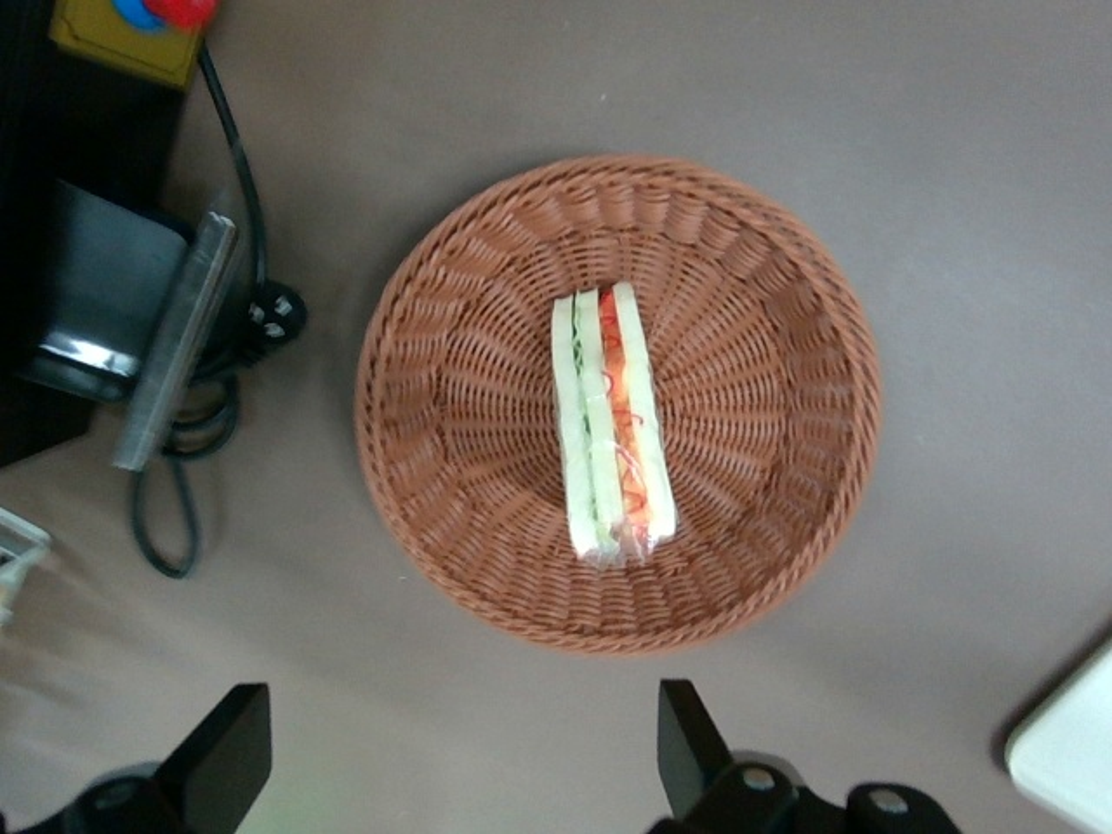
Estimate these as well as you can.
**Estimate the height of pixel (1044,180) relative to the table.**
Its height is 0.000 metres.

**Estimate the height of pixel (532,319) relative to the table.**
It's 0.015 metres up.

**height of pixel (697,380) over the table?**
It's 0.020 metres up.

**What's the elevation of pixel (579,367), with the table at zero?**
Its height is 0.065 metres.

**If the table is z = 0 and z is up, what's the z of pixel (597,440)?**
Its height is 0.098 metres.

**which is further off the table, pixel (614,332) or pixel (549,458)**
Pixel (614,332) is higher.

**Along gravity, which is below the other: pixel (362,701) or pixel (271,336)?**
It's pixel (362,701).

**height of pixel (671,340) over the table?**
It's 0.019 metres up.

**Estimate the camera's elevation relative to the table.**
It's 0.414 metres up.

